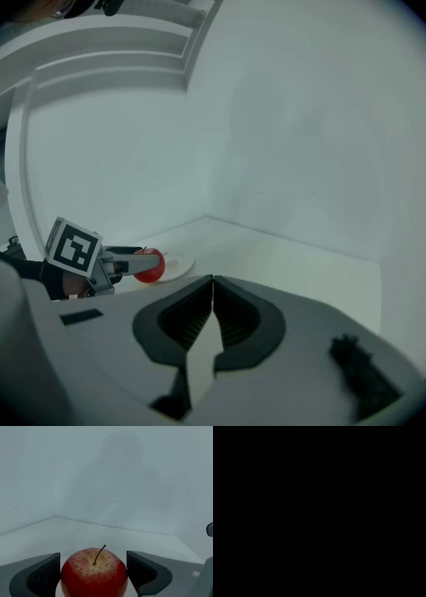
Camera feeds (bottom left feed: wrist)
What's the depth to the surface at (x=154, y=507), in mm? The depth is 454 mm.
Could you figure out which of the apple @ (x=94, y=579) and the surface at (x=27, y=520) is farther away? the surface at (x=27, y=520)
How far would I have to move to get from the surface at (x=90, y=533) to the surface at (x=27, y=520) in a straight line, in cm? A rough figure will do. approx 33 cm
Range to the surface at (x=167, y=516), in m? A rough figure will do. Roughly 0.45 m.
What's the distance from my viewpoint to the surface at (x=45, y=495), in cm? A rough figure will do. It's 42 cm away.
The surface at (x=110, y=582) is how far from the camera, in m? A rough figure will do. The depth is 0.07 m.
